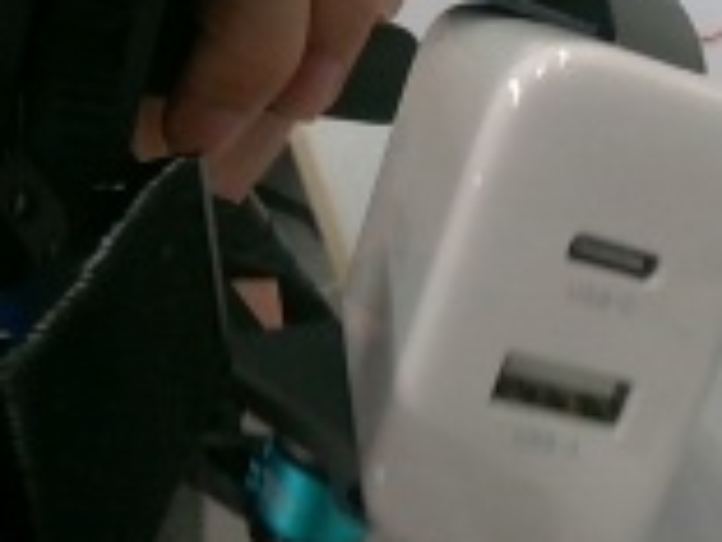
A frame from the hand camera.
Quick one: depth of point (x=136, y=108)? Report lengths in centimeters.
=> In camera coordinates, point (x=136, y=108) has a depth of 16.8 centimeters.
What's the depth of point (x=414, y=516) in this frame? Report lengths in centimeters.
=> The camera sees point (x=414, y=516) at a depth of 12.1 centimeters.
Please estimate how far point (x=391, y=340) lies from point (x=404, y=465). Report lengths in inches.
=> The segment joining point (x=391, y=340) and point (x=404, y=465) has a length of 0.6 inches.
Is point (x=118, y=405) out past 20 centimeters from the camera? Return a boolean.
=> false
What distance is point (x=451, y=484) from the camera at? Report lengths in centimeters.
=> Looking through the camera, point (x=451, y=484) is about 11.9 centimeters away.
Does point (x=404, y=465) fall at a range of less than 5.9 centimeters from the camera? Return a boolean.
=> false
